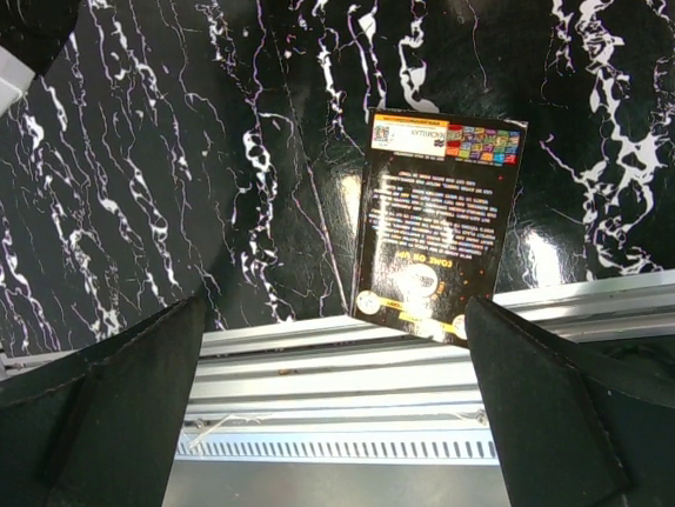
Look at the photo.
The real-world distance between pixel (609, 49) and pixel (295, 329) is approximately 37.6 centimeters.
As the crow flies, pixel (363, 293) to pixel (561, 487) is 34.8 centimeters.
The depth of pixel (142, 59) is 48.3 centimeters.
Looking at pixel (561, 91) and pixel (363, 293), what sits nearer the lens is pixel (561, 91).
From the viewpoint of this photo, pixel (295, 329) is 49.8 centimeters away.
